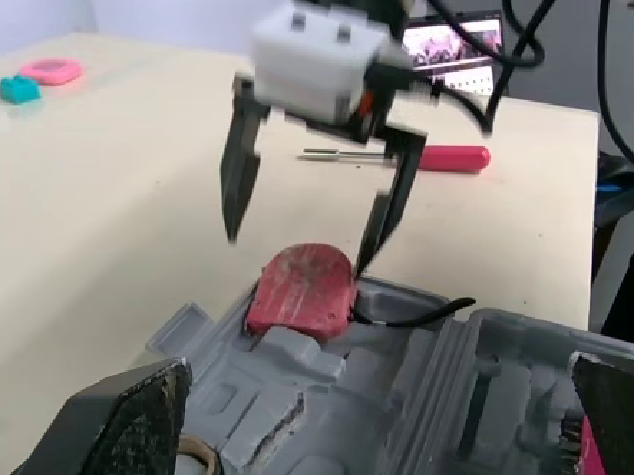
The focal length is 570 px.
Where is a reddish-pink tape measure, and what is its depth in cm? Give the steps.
Location: (299, 286)
Opposite edges: (257, 285), (354, 294)
Size in the image = sqrt((354 - 257)**2 + (294 - 285)**2) = 97 px
True size ~ 5.7 cm
Depth = focal length * true size / size in the image = 570 * 5.7 / 97 = 33.5 cm
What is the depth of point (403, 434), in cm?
25.4
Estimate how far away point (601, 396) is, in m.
0.095
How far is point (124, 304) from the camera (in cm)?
35.8
